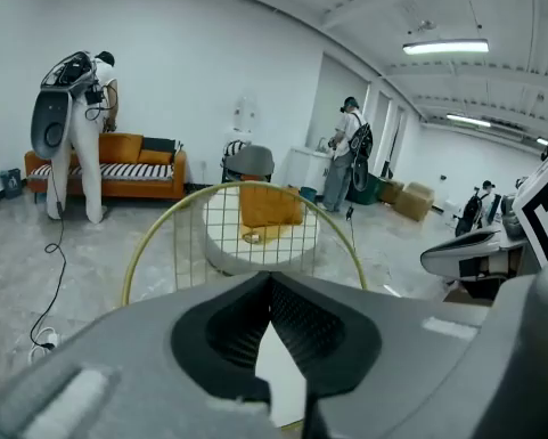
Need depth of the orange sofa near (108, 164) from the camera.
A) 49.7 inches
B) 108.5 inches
A) 49.7 inches
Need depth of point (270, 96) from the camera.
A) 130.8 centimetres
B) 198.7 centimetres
B) 198.7 centimetres
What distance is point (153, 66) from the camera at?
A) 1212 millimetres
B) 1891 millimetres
A) 1212 millimetres
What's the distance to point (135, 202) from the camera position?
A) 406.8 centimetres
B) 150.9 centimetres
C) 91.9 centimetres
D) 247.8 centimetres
B) 150.9 centimetres
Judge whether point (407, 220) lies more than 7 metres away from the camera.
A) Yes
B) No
B) No
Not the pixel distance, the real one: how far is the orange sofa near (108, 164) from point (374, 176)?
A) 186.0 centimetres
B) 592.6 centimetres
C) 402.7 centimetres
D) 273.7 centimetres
C) 402.7 centimetres
